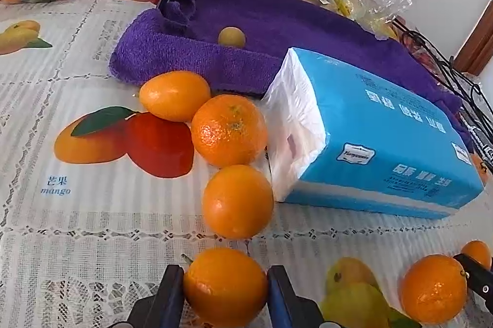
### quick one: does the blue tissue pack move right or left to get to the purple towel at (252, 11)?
left

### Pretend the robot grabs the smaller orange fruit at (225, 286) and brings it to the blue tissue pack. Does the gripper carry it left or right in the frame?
right

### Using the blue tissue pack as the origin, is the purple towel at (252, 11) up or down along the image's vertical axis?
up

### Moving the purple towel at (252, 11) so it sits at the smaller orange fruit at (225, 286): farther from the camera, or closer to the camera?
closer

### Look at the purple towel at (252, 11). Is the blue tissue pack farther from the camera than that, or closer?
closer

